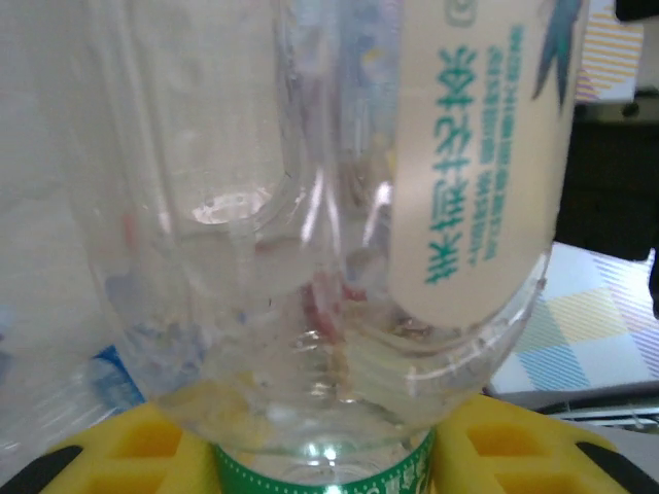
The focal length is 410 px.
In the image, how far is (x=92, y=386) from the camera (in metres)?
0.295

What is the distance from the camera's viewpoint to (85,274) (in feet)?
1.073

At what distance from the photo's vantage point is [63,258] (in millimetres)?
318

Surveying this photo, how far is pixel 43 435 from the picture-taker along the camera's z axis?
0.272 metres

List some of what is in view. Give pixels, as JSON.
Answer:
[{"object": "clear plastic bottle", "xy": [309, 257]}]

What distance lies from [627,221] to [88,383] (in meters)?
0.341

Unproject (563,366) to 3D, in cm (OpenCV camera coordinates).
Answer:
(41.3, 20.4, 68.9)

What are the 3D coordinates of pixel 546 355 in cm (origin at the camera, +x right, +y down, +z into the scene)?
(38.6, 18.6, 69.5)

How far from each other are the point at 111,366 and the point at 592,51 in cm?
59.1

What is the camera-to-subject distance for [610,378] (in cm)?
65.9

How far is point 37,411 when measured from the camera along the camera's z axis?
0.274 metres

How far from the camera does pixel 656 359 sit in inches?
24.03

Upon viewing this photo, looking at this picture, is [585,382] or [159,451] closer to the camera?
[159,451]

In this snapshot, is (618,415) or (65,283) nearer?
(65,283)

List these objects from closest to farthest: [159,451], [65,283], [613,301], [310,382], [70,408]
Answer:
1. [310,382]
2. [159,451]
3. [70,408]
4. [65,283]
5. [613,301]

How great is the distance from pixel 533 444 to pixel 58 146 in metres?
0.389

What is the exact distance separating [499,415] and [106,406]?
30.7 centimetres

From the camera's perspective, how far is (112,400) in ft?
0.941
